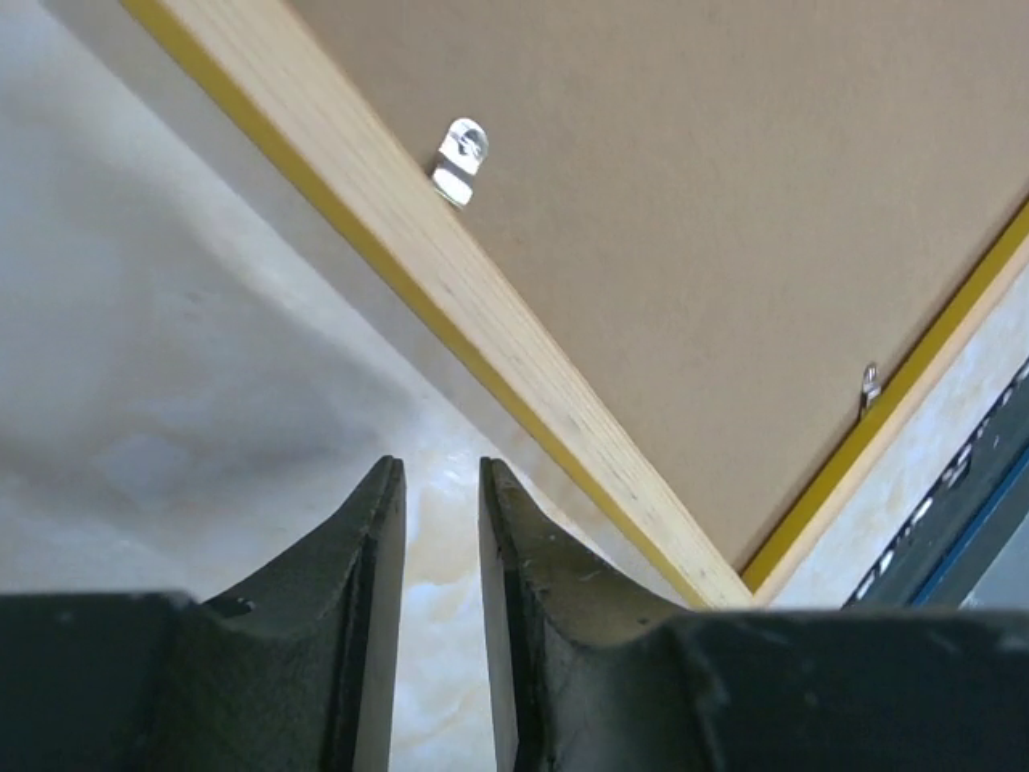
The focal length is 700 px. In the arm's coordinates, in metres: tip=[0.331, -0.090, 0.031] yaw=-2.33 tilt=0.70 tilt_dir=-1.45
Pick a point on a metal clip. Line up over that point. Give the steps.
Metal clip: at (462, 153)
Going straight down, the gripper lands at: (405, 444)
Error right in the picture ≈ 0.012 m
Error up in the picture ≈ 0.065 m
Picture right, in the arm's axes = (cos(yaw), sin(yaw)) = (cos(-2.33), sin(-2.33)) = (-0.688, -0.725)
Picture up, in the arm's axes = (-sin(yaw), cos(yaw)) = (0.725, -0.688)
Move = error right × picture right + error up × picture up = 0.012 × (-0.688, -0.725) + 0.065 × (0.725, -0.688) = (0.039, -0.053) m
Target = tip + move = (0.331, -0.090) + (0.039, -0.053) = (0.370, -0.143) m
Distance to move = √(0.039² + (-0.053)²) = 0.066 m
Lined up to begin with (within 0.02 m)? 0.066 ≥ 0.02, so no
